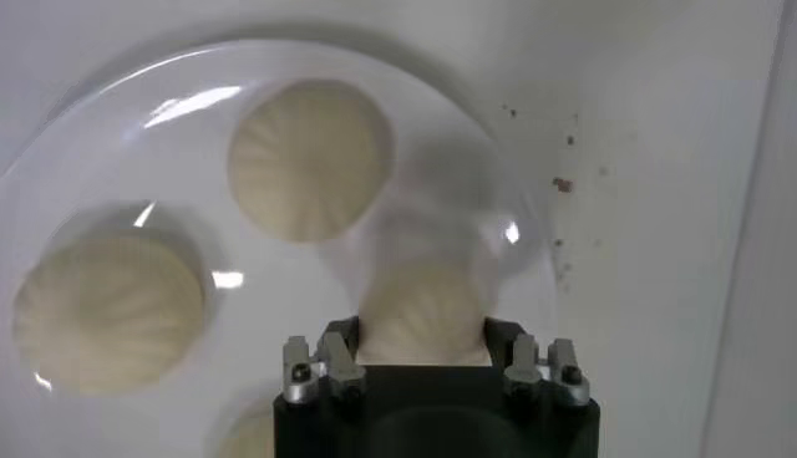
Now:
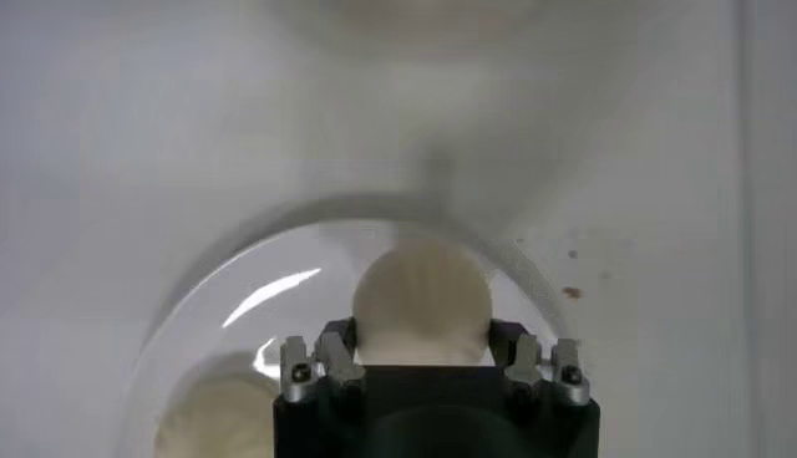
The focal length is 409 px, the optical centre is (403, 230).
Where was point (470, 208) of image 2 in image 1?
[461, 61]
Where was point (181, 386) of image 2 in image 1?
[54, 233]
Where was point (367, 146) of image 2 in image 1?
out of view
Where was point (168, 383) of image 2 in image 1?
[35, 227]
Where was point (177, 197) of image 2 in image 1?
out of view
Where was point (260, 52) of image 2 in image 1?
out of view
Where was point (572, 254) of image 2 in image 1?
[570, 140]
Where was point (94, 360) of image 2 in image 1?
out of view
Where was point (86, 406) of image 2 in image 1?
out of view
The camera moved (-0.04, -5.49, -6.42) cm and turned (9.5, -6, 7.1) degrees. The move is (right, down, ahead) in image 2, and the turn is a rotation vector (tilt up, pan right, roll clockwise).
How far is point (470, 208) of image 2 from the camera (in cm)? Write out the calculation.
Match in image 1: (461, 61)
Lens distortion: small
Without the rotation = (461, 61) rotated by (-9.5, 6, -7.1) degrees = (484, 126)
Shift in y = 126 - 208 = -82 px
Pixels from centre = 126 - 230 = -104 px
Depth = (focal length * move down - pixels from centre * move ahead) / shift = (409 * (-5.49) - (-104) * (-6.42)) / (-82) = (-2245.41 - 667.68) / (-82) = -2913.09 / (-82) = 35.5 cm
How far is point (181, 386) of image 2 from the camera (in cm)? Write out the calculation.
Match in image 1: (54, 233)
Lens distortion: small
Without the rotation = (54, 233) rotated by (-9.5, 6, -7.1) degrees = (122, 337)
Shift in x = 122 - 181 = -59 px
Pixels from centre = 122 - 403 = -281 px
Depth = (focal length * move right - pixels from centre * move ahead) / shift = (409 * (-0.04) - (-281) * (-6.42)) / (-59) = (-16.36 - 1804.02) / (-59) = -1820.38 / (-59) = 30.9 cm
